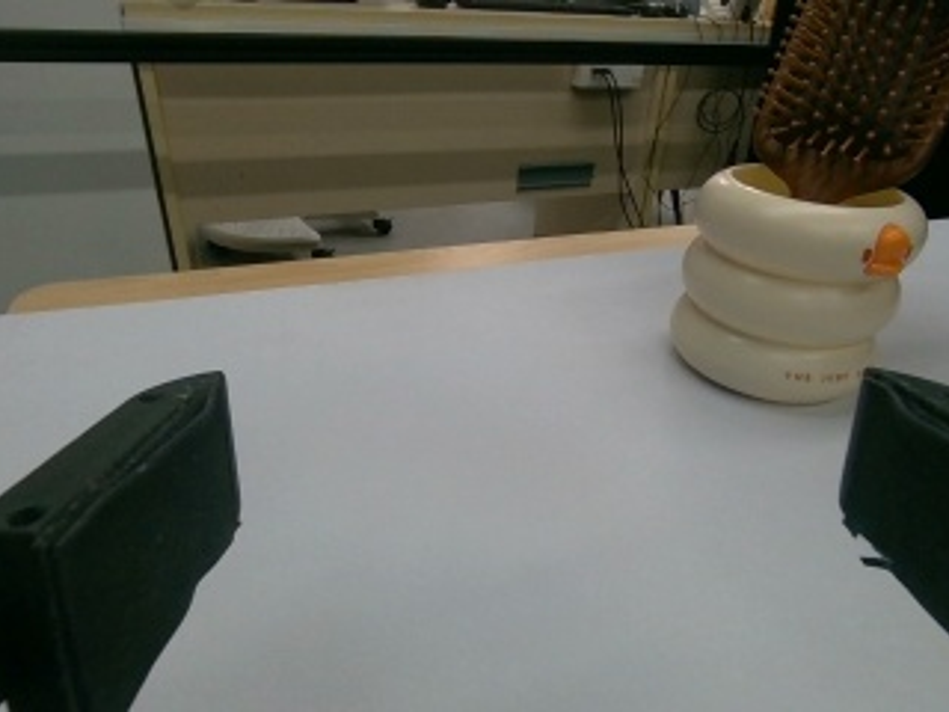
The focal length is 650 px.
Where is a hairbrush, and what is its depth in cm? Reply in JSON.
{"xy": [876, 57], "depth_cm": 29.2}
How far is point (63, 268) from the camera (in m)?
1.261
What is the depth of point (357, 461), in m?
0.268
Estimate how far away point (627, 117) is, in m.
1.588
